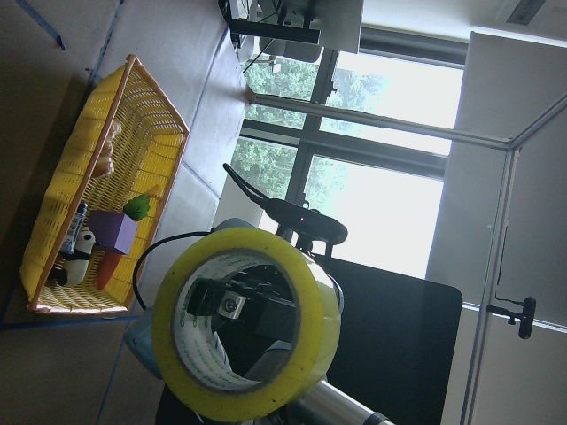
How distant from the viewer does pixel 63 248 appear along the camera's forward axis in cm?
58.9

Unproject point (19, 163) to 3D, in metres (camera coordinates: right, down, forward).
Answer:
(-0.349, -0.068, 0.543)

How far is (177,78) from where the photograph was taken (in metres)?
0.925

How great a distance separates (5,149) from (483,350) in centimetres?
127.6

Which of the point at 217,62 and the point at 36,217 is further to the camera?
the point at 217,62

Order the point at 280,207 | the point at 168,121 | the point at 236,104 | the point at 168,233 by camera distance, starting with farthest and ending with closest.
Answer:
the point at 236,104 > the point at 168,233 > the point at 168,121 > the point at 280,207

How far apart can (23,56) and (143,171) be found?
1.163ft

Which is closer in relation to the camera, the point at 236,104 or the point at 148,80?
the point at 148,80

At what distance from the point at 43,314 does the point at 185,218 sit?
542 mm

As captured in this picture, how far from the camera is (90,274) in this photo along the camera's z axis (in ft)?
2.469

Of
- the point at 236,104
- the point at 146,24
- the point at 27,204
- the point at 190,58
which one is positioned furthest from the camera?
the point at 236,104

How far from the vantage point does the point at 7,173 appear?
0.527m

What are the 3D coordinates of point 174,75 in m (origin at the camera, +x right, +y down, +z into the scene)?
(-0.241, -0.306, 0.903)

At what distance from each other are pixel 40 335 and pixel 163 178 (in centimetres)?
36.3

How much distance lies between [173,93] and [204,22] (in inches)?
8.37

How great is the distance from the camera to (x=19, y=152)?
0.539 metres

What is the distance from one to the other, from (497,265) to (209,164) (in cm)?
93.2

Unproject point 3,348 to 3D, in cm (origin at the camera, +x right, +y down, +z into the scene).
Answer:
(-39.9, 19.0, 58.3)

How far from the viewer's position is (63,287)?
0.669m

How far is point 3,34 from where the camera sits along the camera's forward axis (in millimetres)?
475

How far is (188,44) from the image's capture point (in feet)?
3.075

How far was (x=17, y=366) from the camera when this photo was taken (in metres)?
0.620

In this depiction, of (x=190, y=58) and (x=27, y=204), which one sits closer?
(x=27, y=204)
